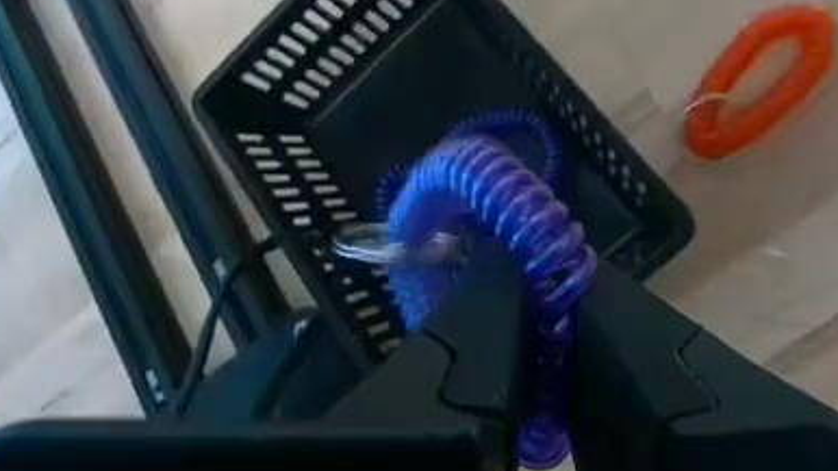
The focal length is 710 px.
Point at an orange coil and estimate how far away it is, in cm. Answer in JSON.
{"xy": [721, 135], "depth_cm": 24.3}
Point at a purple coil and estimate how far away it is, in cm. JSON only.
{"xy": [470, 181], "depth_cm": 10.3}
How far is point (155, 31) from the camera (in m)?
0.350
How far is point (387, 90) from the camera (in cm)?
29.9
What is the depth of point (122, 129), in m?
0.349
